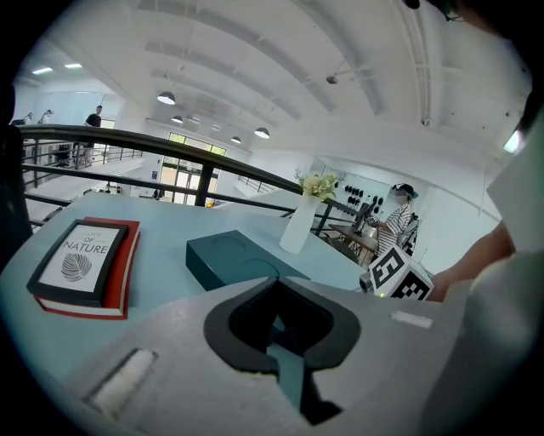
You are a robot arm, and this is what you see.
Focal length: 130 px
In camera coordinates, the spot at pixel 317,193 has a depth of 17 inches.
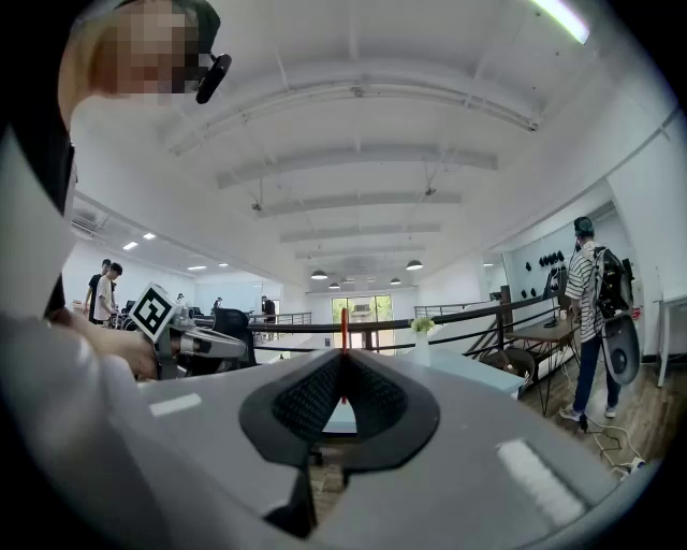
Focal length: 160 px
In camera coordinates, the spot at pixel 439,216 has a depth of 175 inches.
